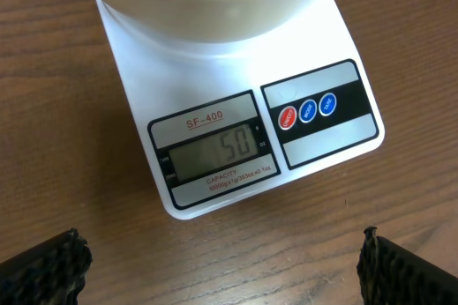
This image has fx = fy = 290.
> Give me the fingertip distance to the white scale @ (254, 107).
102 mm
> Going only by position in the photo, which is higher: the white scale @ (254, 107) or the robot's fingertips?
the white scale @ (254, 107)
